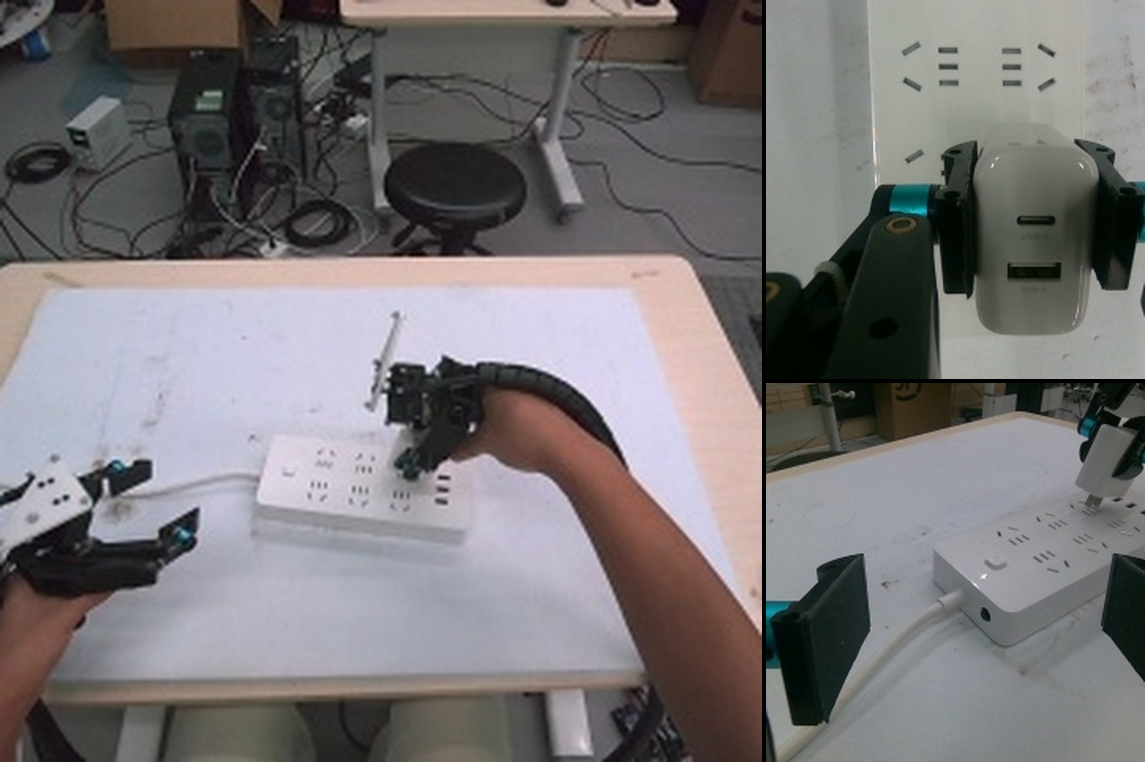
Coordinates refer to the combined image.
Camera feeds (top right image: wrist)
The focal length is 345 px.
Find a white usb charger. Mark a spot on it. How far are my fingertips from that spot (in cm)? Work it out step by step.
Where the fingertips would meet: at (1024, 209), depth ~ 11.2 cm
White usb charger: at (1035, 237), depth ~ 9.4 cm
Ahead = object depth - fingertip depth = 9.4 - 11.2 = -1.8 cm
Right of the fingertips ~ 0.1 cm
Down from the fingertips ~ 0.7 cm
Straight-line distance = sqrt(ahead**2 + right**2 + down**2) = sqrt((-1.8)**2 + 0.1**2 + 0.7**2) = 1.9 cm
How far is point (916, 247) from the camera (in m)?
0.069
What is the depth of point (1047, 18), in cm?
13.7
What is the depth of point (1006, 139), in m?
0.096
